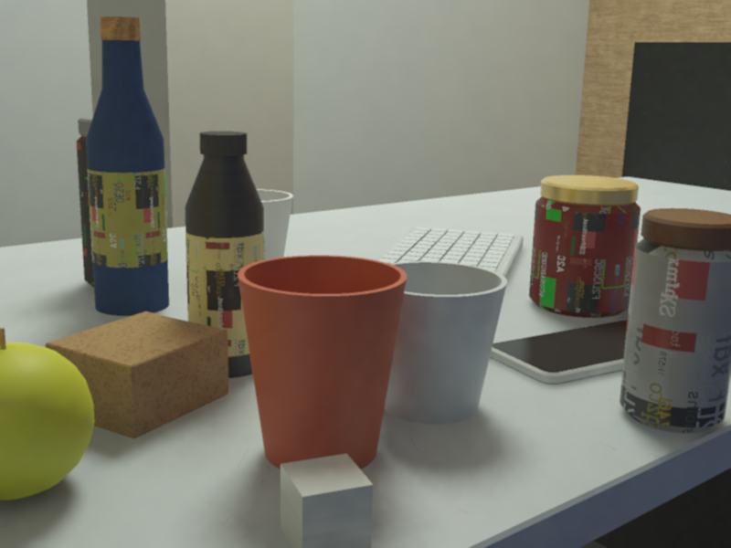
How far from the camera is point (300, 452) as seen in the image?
430mm

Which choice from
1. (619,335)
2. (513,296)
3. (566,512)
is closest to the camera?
(566,512)

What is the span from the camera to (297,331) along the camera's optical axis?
40.6 centimetres

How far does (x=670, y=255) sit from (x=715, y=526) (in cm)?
128.8

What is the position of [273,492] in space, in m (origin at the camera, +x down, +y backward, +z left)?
(0.106, -0.417, 0.044)

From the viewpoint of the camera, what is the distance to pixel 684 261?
1.536 feet

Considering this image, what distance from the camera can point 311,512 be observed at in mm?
355

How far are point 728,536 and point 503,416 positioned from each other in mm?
1252

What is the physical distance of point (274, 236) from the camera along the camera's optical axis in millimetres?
803

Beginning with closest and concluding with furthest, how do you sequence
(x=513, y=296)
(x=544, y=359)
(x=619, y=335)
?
(x=544, y=359), (x=619, y=335), (x=513, y=296)

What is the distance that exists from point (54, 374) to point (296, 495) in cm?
12.7

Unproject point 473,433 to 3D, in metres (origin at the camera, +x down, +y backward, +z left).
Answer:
(0.090, -0.489, -0.061)

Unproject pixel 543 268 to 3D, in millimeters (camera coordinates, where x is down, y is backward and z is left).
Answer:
(-5, -723, -149)

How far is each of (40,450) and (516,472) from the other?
23.1 centimetres

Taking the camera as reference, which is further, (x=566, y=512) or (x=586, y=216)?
(x=586, y=216)

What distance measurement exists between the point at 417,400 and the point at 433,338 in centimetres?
4.2

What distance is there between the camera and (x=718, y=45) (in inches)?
56.99

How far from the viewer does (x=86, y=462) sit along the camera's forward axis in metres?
0.444

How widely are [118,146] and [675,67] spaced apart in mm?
1156

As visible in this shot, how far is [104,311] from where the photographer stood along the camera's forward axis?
696mm

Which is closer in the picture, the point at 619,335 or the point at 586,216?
the point at 619,335

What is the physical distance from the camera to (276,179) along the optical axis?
236.4 cm
